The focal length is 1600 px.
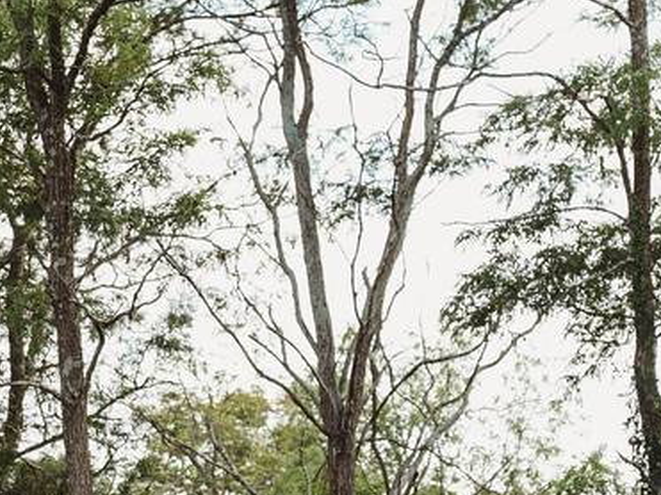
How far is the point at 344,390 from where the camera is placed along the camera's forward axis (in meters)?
19.9

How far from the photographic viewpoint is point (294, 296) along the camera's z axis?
18714 mm

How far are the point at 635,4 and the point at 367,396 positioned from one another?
22.5ft

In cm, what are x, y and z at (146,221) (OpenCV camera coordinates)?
(-223, -31, 1946)

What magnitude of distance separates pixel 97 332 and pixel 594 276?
5849 mm

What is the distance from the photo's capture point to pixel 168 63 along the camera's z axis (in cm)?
2015

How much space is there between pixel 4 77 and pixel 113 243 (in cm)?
306

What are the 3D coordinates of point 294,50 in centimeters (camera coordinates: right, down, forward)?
(-41, -225, 1828)

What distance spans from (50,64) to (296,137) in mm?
3410

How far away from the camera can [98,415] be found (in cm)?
2057

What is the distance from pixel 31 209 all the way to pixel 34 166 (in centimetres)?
145

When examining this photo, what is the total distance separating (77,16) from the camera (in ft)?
53.3

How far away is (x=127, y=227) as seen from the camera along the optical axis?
1960 cm

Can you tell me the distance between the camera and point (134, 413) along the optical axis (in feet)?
68.1

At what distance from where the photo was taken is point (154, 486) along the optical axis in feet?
79.2

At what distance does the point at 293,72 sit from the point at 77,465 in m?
5.54

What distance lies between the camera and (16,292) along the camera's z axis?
19487 mm

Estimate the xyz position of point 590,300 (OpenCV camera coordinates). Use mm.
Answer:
(2701, 546, 16657)
